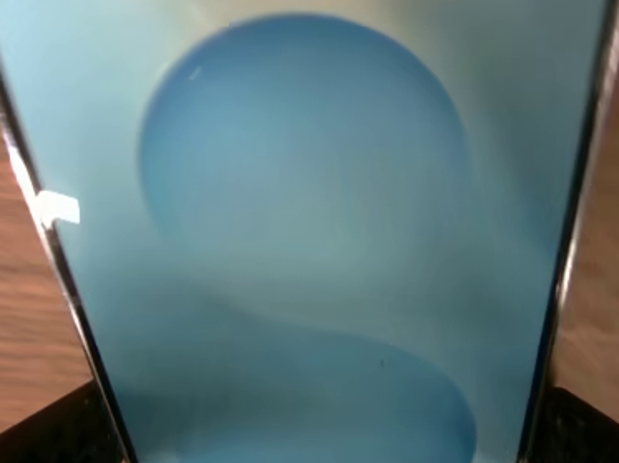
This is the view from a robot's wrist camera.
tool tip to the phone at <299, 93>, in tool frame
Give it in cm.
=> Left: 0.4 cm; up: 5.6 cm; forward: 0.1 cm
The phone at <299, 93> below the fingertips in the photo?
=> No
